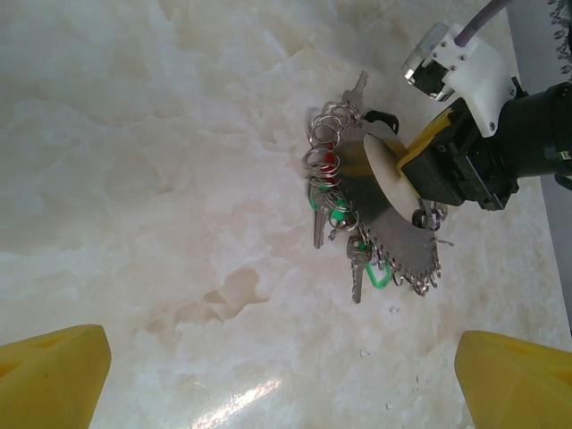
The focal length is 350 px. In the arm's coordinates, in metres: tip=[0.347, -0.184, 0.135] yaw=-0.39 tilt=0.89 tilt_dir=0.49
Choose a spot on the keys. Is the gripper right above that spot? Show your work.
Keys: at (319, 228)
Going straight down, the gripper lands at: (144, 314)
Error right in the image ≈ 0.126 m
Error up in the image ≈ 0.058 m
Image right, in the arm's axes = (cos(yaw), sin(yaw)) = (cos(-0.39), sin(-0.39)) = (0.925, -0.380)
Image up, in the arm's axes = (-sin(yaw), cos(yaw)) = (0.380, 0.925)
Move = error right · image right + error up · image up = 0.126 · (0.925, -0.380) + 0.058 · (0.380, 0.925) = (0.139, 0.006) m
Goal = tip + move = (0.347, -0.184) + (0.139, 0.006) = (0.486, -0.178) m
Distance to move = √(0.139² + 0.006²) = 0.139 m
Lined up (within 0.02 m)? 0.139 ≥ 0.02, so no
